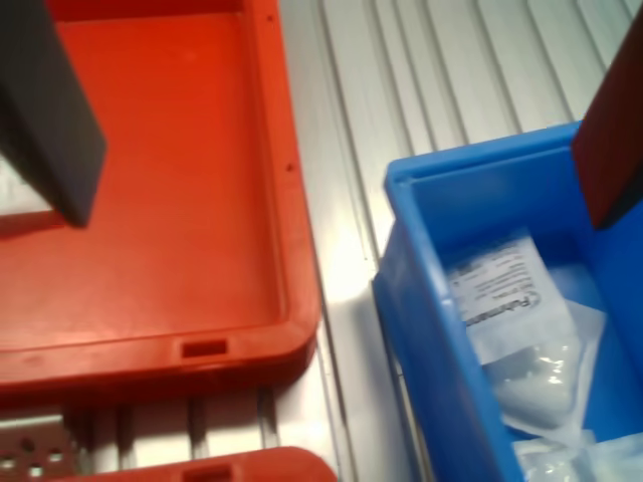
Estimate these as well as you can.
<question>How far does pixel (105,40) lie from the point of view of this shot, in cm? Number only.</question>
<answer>44.6</answer>
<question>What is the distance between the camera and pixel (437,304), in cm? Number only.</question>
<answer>25.5</answer>
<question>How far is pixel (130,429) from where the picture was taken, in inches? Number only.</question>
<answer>13.7</answer>
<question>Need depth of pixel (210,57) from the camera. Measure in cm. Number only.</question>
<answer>44.5</answer>
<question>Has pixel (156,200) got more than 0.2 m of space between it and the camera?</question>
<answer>Yes</answer>
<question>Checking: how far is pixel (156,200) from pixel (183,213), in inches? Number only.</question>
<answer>0.8</answer>
